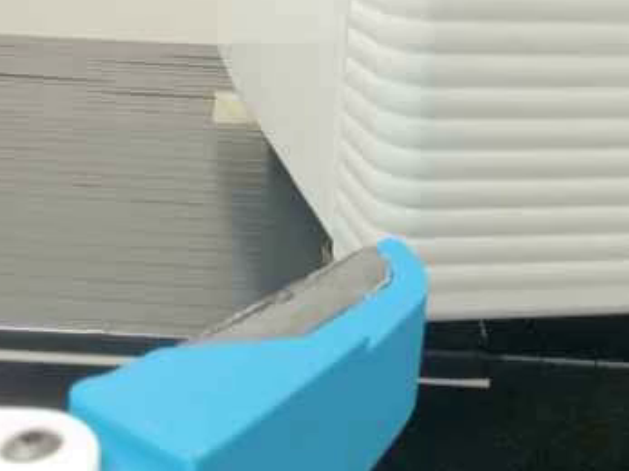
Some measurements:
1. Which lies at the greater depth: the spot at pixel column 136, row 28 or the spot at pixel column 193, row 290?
The spot at pixel column 136, row 28.
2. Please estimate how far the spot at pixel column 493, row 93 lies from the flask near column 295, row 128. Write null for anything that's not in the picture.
null
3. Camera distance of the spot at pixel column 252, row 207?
Roughly 37.7 centimetres.
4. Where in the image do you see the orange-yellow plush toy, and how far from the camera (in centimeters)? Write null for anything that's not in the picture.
null
